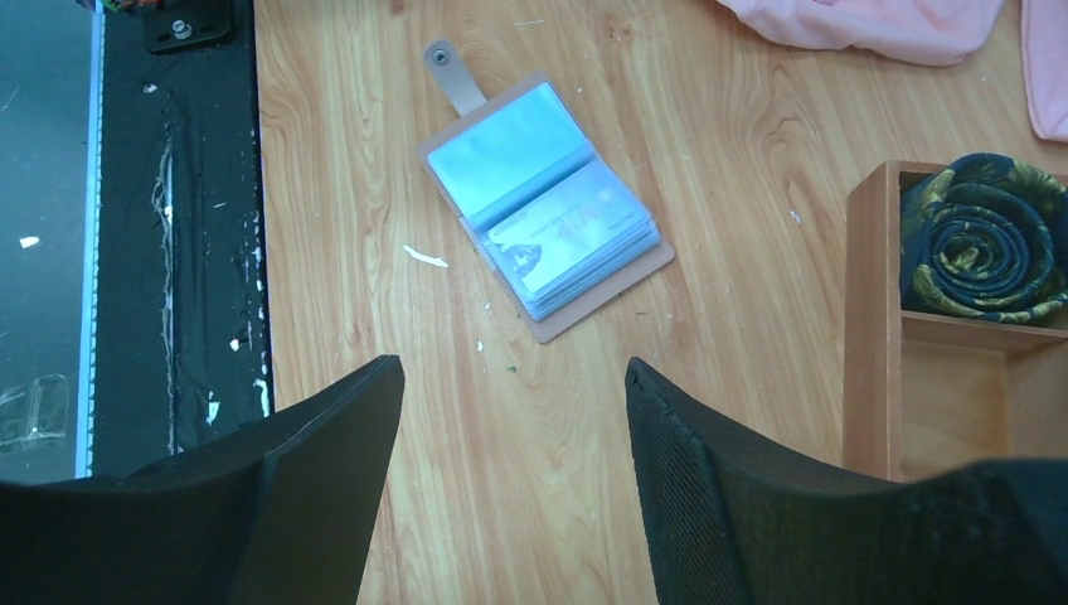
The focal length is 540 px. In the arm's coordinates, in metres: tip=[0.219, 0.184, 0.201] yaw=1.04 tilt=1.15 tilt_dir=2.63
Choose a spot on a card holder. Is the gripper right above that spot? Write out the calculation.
Card holder: at (544, 208)
Spot straight below the gripper: (533, 417)
Error right in the picture ≈ 0.007 m
Error up in the picture ≈ 0.128 m
Picture right, in the arm's axes = (cos(yaw), sin(yaw)) = (cos(1.04), sin(1.04)) = (0.506, 0.862)
Picture up, in the arm's axes = (-sin(yaw), cos(yaw)) = (-0.862, 0.506)
Move = error right · picture right + error up · picture up = 0.007 · (0.506, 0.862) + 0.128 · (-0.862, 0.506) = (-0.107, 0.071) m
New position = tip + move = (0.219, 0.184) + (-0.107, 0.071) = (0.112, 0.255) m
Length of the move = √((-0.107)² + 0.071²) = 0.128 m
Lined up (within 0.02 m)? 0.128 ≥ 0.02, so no
